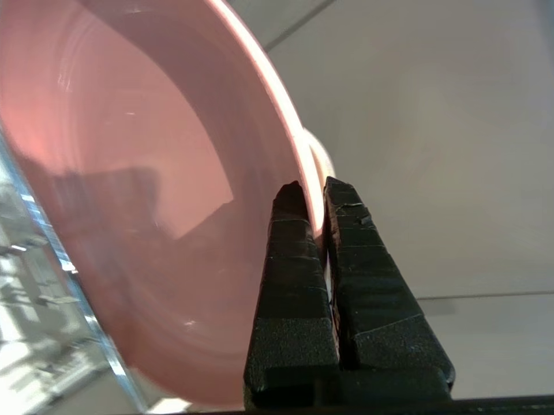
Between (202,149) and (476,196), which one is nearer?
(202,149)

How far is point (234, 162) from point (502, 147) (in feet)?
0.775

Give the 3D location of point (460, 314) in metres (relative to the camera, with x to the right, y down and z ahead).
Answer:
(0.186, 0.109, 0.372)

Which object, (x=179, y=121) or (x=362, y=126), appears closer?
(x=179, y=121)

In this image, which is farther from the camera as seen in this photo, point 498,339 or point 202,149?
point 498,339

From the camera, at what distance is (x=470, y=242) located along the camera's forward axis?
0.338 meters

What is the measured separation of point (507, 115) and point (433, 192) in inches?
3.53

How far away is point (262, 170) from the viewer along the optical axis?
5.92 inches

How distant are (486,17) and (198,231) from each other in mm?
255

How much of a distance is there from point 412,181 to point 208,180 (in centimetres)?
23.9

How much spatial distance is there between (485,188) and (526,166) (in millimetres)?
36

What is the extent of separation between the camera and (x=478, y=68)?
282mm

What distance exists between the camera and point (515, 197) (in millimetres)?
299

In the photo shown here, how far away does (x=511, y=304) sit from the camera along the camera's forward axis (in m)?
0.334

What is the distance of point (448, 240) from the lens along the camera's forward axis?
13.81 inches

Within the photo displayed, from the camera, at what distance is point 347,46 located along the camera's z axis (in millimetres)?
346

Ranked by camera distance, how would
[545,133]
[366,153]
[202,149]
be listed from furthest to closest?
[366,153] > [545,133] > [202,149]

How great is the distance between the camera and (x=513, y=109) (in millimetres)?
277

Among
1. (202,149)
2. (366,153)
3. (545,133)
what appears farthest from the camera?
(366,153)

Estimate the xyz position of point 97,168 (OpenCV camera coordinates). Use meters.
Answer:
(-0.097, -0.021, 0.205)

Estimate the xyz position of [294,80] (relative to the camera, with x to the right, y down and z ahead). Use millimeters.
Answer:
(18, -135, 400)

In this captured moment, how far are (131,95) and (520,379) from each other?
1.374 feet

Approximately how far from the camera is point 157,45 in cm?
15.9
